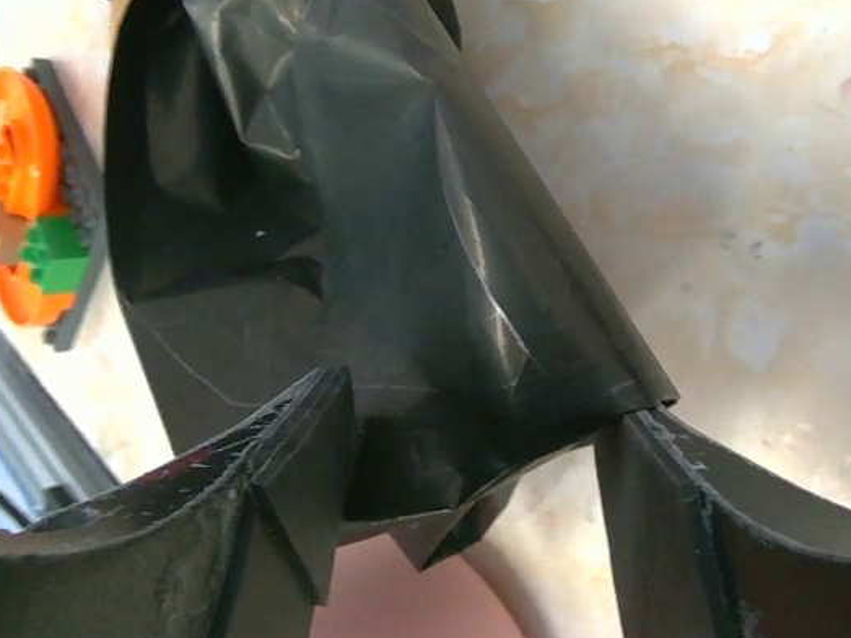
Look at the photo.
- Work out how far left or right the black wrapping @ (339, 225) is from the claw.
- Just about 2.9 cm to the left.
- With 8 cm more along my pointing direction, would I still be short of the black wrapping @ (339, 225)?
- No
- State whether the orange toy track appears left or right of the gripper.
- Left, that's it.
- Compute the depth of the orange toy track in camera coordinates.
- The camera is 39.3 cm from the orange toy track.
